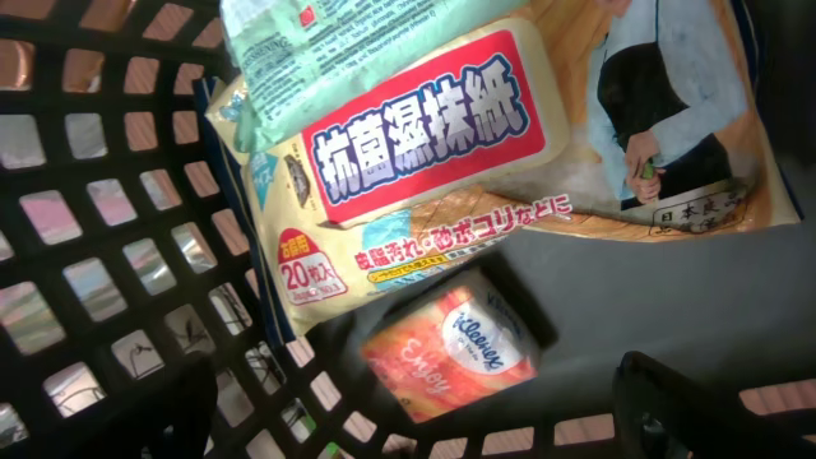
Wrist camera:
tcp to the mint-green packet along the approach axis, how far Answer: 69 millimeters
You're trying to reach the mint-green packet. Move left or right? Answer: left
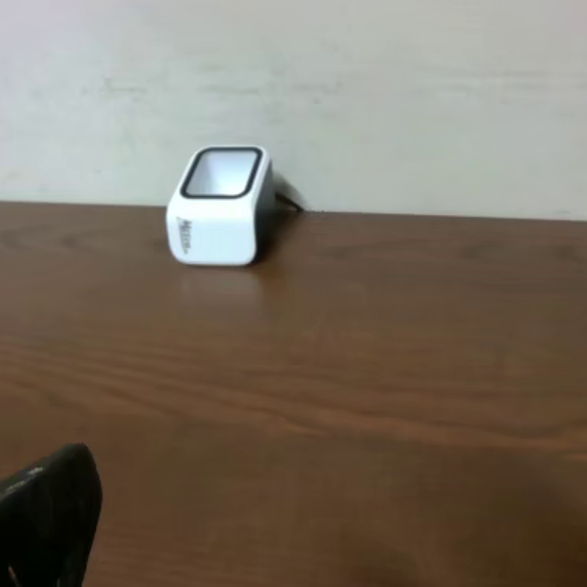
tcp to the small scanner along the approach axis, how far Answer: 405 millimeters
You're trying to reach the small scanner. Move left or right? Answer: left
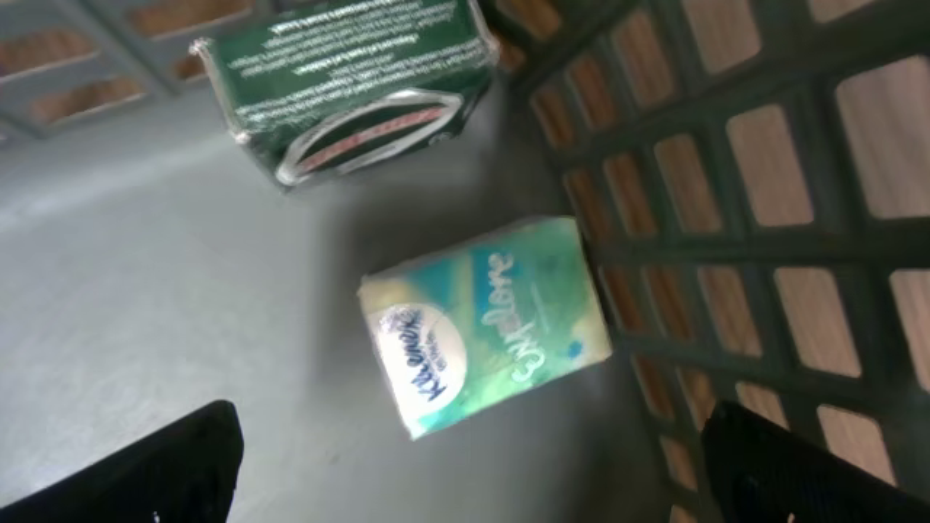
tcp to the dark green packet along the approach axis, how far Answer: 41 millimeters
You're trying to reach the dark green packet. Move left or right? Answer: left
